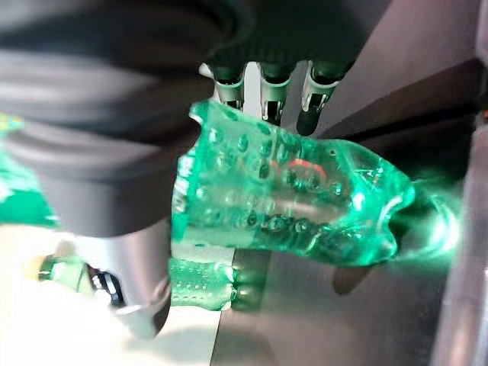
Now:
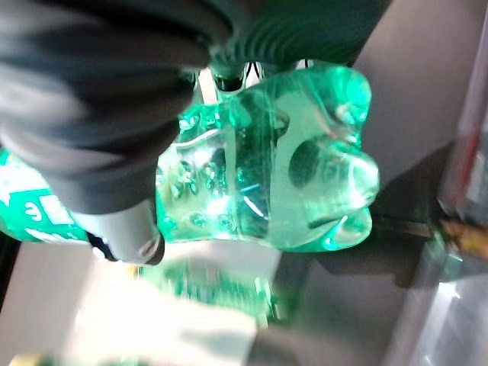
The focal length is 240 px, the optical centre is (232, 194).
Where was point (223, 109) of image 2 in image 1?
moved
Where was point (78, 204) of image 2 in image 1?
on the gripper
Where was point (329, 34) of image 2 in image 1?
on the gripper
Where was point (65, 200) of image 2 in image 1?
on the gripper
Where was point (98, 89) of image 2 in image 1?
on the gripper
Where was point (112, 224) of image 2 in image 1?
on the gripper
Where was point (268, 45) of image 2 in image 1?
on the gripper
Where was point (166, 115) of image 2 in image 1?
on the gripper
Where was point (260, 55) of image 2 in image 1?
on the gripper
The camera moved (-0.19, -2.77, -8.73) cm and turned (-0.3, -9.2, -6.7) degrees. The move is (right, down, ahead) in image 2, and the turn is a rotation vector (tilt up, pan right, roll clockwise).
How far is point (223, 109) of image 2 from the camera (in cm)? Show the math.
In image 1: it moved, so can't triangulate
Depth by eye ≈ 9.9 cm
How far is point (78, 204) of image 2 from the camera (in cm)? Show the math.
In image 1: it moves with the camera, so can't triangulate
Depth by eye ≈ 6.5 cm
